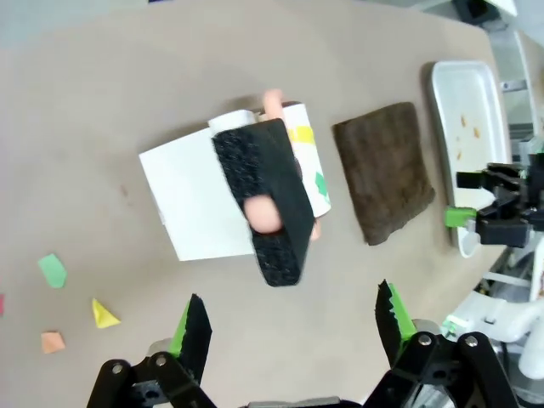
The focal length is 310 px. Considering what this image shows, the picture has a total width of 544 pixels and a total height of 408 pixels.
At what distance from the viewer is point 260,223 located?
0.470 ft

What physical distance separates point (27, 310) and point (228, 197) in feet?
0.699

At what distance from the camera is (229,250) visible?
243 millimetres

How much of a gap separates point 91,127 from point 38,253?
0.386ft

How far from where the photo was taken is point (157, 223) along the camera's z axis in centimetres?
26.0

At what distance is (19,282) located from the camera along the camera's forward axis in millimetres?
197

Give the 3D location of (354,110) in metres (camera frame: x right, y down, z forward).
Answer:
(0.095, -0.137, 0.362)

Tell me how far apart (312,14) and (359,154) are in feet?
0.605

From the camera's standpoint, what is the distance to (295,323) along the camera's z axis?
13.84 inches

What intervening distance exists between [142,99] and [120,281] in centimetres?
16.3

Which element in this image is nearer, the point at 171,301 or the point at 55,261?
the point at 55,261

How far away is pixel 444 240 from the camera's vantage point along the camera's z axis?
1.669ft

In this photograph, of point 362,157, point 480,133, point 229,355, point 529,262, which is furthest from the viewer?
point 529,262

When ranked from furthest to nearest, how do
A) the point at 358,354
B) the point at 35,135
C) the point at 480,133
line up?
the point at 480,133
the point at 358,354
the point at 35,135

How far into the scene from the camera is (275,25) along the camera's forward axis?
11.58 inches

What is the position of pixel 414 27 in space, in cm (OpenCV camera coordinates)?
(23.3, -32.9, 41.8)

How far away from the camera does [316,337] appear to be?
14.68 inches

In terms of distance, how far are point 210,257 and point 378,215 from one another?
0.746 ft

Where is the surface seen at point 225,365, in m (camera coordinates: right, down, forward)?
(-0.058, 0.160, 0.311)

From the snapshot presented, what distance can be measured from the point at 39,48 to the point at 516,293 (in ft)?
8.907

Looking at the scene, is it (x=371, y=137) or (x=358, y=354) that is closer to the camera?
(x=371, y=137)

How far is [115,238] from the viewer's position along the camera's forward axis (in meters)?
0.242

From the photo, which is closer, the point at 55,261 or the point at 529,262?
the point at 55,261
